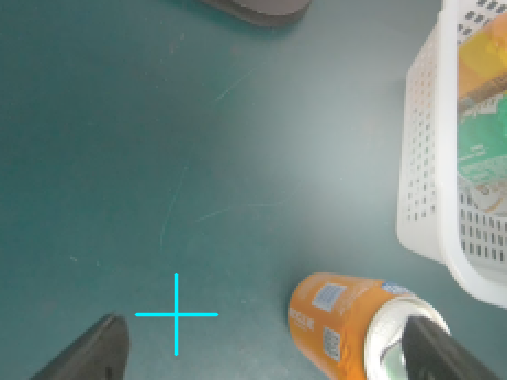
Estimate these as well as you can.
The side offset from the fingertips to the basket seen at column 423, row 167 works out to 13.5 cm to the right.
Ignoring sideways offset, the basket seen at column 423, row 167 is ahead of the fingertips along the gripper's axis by 16.1 cm.
